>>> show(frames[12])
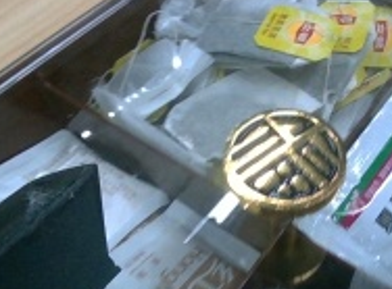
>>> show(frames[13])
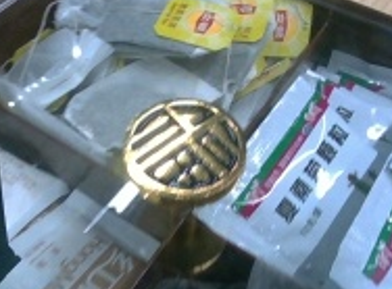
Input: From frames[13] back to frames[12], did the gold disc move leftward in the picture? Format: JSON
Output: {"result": "no"}
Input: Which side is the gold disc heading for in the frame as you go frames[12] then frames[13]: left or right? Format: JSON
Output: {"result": "left"}
